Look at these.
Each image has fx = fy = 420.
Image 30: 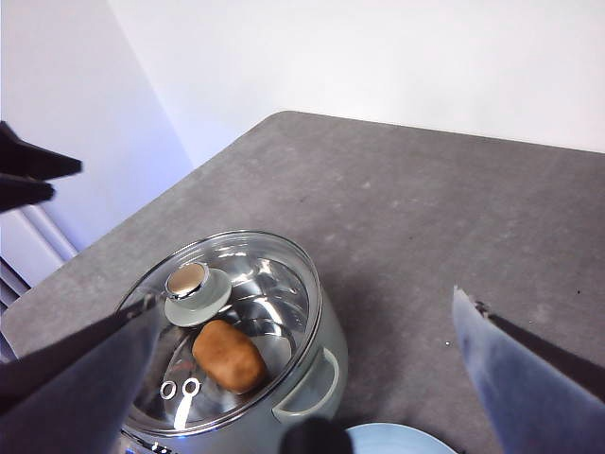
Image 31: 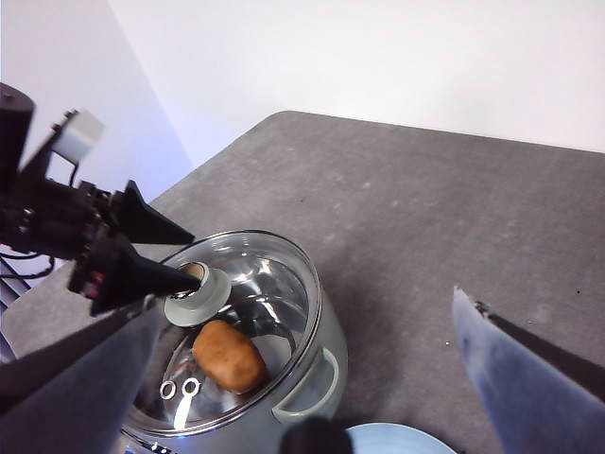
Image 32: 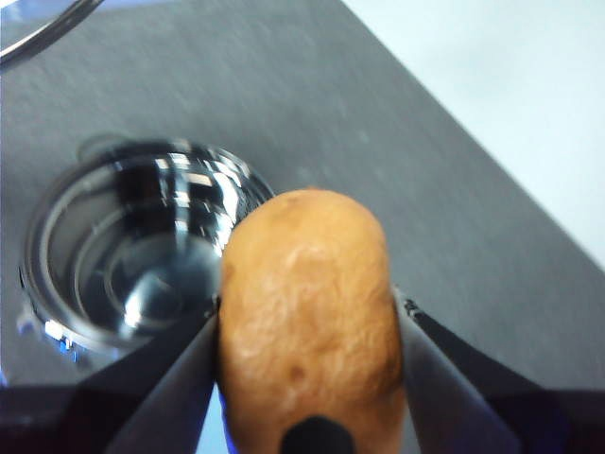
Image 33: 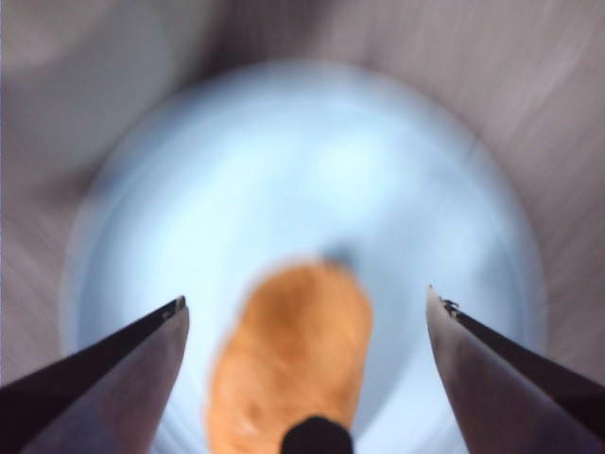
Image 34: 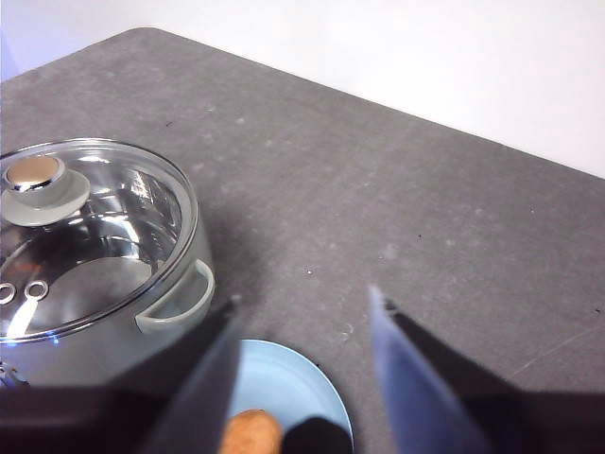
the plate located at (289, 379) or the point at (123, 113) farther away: point at (123, 113)
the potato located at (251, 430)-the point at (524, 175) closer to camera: potato located at (251, 430)
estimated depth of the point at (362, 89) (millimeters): 840
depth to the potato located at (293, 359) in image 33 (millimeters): 152
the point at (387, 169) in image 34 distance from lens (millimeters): 686
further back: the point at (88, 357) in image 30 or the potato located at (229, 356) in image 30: potato located at (229, 356) in image 30
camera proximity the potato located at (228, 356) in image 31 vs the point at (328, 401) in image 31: point at (328, 401) in image 31
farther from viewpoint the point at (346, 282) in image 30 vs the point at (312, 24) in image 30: point at (312, 24) in image 30
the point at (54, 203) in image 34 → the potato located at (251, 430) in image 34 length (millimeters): 250
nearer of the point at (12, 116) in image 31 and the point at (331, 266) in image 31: point at (12, 116) in image 31
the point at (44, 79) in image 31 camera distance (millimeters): 1199
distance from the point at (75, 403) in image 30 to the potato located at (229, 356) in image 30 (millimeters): 373
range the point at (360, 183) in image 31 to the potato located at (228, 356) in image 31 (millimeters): 451
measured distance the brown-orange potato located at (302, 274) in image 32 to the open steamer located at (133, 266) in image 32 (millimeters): 459
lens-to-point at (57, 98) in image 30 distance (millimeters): 1240
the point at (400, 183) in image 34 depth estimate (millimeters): 664
